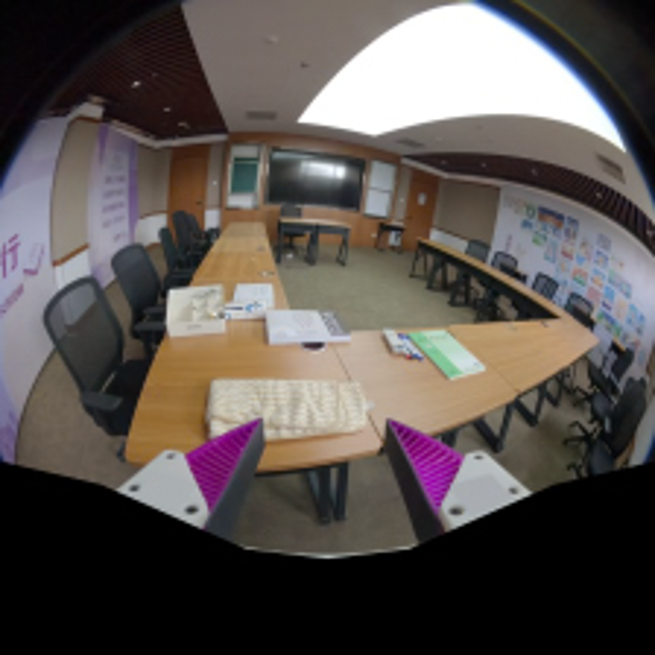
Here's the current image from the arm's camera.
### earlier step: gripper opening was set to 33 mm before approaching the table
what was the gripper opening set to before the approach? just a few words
33 mm

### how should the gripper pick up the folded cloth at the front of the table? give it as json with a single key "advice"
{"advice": "pinch it gently by an edge and lift slowly so it doesn't come unfolded"}

### What's farther from the viewpoint: the long wooden table at 410,393 or pixel 168,191?
pixel 168,191

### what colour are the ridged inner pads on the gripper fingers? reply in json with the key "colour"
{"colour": "purple"}

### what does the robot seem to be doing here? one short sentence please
it looks like it's about to fold or pick up the cloth on the table.

### is the screen at 317,179 behind the beige checked towel at 293,407 depth-wise
(yes/no)
yes

